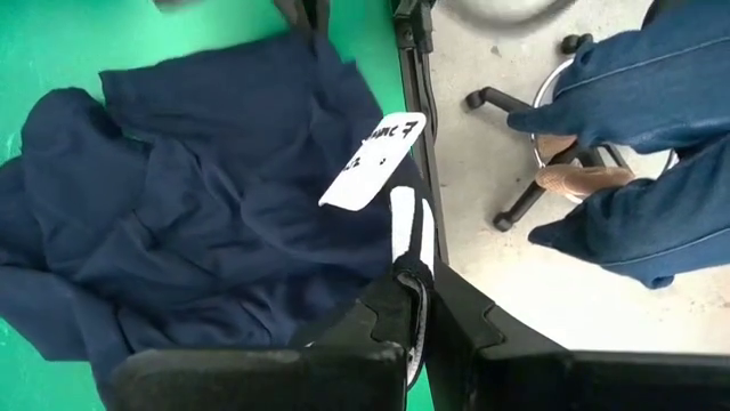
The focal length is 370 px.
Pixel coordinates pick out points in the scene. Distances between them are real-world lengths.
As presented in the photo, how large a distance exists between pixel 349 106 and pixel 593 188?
83.9 centimetres

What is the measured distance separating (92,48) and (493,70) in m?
1.170

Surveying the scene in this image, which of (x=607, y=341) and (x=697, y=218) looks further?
(x=607, y=341)

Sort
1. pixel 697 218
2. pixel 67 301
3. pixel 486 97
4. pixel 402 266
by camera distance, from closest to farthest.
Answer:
pixel 402 266
pixel 67 301
pixel 697 218
pixel 486 97

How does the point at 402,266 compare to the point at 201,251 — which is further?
the point at 201,251

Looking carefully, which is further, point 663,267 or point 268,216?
point 663,267

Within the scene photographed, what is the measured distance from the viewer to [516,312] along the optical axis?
1.184 metres

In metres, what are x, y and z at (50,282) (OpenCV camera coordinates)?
(-0.231, 0.053, 0.265)

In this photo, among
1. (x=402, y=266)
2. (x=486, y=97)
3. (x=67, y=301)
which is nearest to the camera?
(x=402, y=266)

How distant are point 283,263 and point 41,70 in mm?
238

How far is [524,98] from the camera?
48.09 inches

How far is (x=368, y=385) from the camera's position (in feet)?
0.115

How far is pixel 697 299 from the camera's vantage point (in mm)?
1263

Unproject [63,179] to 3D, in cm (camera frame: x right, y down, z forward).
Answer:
(-23.3, -2.3, 27.9)

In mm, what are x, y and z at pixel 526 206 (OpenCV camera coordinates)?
(476, -10, 1110)

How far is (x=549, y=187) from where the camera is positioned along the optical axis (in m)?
1.029

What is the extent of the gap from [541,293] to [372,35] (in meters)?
1.125

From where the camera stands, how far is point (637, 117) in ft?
1.749

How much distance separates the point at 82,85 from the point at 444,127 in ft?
3.364

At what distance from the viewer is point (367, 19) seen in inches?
12.51

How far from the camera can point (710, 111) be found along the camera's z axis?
1.653 ft

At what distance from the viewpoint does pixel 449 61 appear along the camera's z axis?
119.8cm

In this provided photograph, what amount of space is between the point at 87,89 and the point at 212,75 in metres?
0.096
